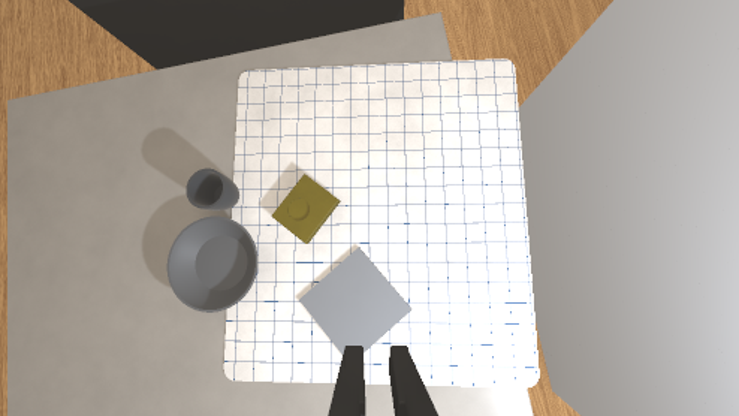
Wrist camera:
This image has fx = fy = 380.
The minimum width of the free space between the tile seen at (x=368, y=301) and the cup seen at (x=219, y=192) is 14.7 cm.
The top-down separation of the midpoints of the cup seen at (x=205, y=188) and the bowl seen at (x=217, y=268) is 8.8 cm.
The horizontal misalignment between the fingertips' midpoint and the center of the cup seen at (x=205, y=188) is 24.4 cm.
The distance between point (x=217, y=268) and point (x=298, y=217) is 12.4 cm.
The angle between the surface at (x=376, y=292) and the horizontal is 0°.
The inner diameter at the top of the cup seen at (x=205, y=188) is 4.3 cm.
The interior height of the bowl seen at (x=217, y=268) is 2.5 cm.
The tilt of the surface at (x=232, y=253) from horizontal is 0°.
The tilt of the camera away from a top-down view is 7°.
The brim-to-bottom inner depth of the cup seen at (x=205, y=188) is 5.5 cm.
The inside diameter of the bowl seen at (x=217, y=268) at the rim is 11.0 cm.
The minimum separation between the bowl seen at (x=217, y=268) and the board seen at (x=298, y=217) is 3.4 cm.
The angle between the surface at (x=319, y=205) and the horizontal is 1°.
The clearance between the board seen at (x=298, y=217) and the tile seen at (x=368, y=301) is 4.6 cm.
